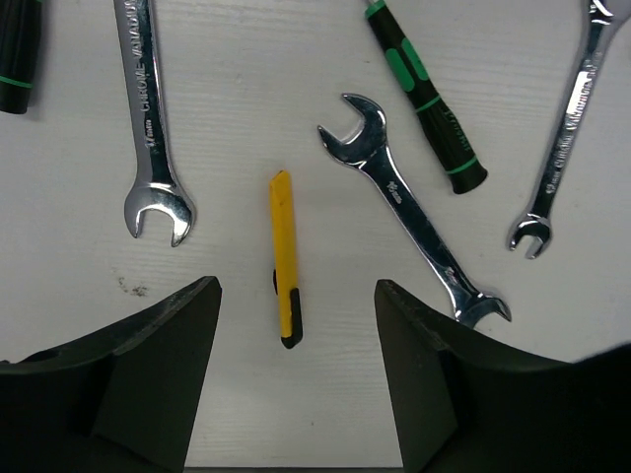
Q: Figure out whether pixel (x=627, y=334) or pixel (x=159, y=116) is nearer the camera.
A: Pixel (x=159, y=116)
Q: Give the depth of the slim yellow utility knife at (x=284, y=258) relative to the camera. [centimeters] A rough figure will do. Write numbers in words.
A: Twenty centimetres
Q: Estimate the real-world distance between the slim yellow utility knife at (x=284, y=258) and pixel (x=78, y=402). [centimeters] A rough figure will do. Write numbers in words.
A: Fourteen centimetres
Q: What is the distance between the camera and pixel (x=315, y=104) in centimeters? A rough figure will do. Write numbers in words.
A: Eighteen centimetres
